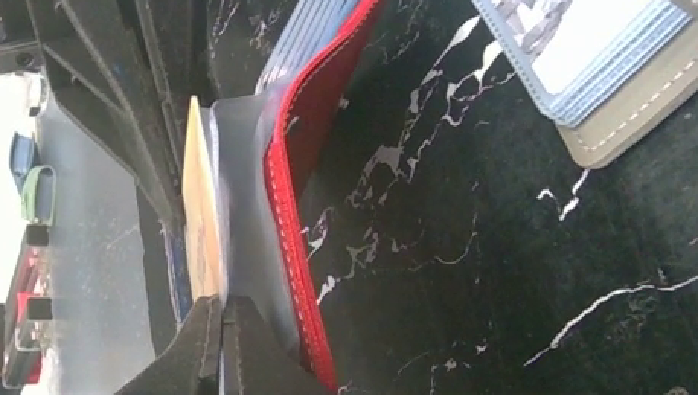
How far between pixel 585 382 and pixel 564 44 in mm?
78

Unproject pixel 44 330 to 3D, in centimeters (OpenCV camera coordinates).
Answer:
(-38.7, 16.9, 78.6)

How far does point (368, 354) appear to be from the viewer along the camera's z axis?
235mm

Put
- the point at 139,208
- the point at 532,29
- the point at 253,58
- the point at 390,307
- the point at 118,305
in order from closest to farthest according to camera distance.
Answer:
the point at 532,29, the point at 390,307, the point at 253,58, the point at 139,208, the point at 118,305

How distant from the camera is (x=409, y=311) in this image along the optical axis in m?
0.219

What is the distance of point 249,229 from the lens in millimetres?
150

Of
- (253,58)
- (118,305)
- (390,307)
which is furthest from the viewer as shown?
(118,305)

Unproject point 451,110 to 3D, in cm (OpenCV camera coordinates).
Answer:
(3.0, -2.6, 21.1)

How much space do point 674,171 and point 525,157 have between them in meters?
0.040

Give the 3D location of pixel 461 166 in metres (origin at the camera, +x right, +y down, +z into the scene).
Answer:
(0.032, -0.009, 0.206)

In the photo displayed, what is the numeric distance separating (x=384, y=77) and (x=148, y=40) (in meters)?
0.088

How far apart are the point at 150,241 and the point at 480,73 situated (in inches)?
12.15

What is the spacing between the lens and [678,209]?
0.497 feet

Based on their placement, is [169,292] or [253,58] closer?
[253,58]

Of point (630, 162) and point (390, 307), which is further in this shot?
point (390, 307)

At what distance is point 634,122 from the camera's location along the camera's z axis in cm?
15.5

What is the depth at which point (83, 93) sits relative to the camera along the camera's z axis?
0.218 m

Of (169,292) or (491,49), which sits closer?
(491,49)

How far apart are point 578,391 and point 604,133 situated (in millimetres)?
61

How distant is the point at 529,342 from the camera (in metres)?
0.179

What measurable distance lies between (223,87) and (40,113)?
0.678 m

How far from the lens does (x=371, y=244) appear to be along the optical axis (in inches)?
9.37

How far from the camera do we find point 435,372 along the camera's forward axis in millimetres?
207
